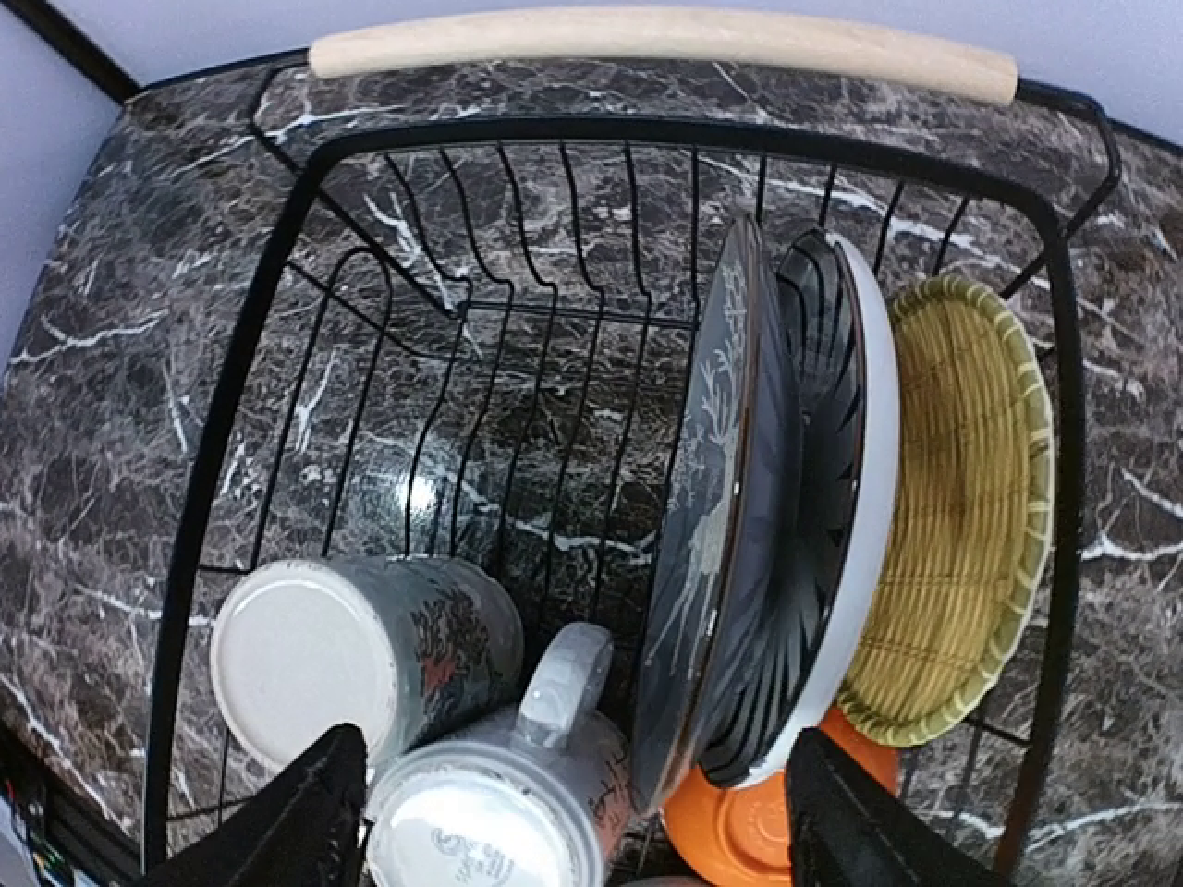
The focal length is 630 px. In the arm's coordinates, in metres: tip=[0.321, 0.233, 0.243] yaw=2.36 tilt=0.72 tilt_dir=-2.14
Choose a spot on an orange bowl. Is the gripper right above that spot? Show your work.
Orange bowl: at (729, 832)
Where the gripper would land: (661, 656)
Error right in the picture ≈ 0.032 m
Error up in the picture ≈ -0.069 m
Picture right, in the arm's axes = (cos(yaw), sin(yaw)) = (cos(2.36), sin(2.36)) = (-0.710, 0.704)
Picture up, in the arm's axes = (-sin(yaw), cos(yaw)) = (-0.704, -0.710)
Move = error right × picture right + error up × picture up = 0.032 × (-0.710, 0.704) + (-0.069) × (-0.704, -0.710) = (0.026, 0.072) m
Target = tip + move = (0.321, 0.233) + (0.026, 0.072) = (0.347, 0.305) m
Length of the move = √(0.026² + 0.072²) = 0.077 m
Lined up (within 0.02 m)? 0.077 ≥ 0.02, so no
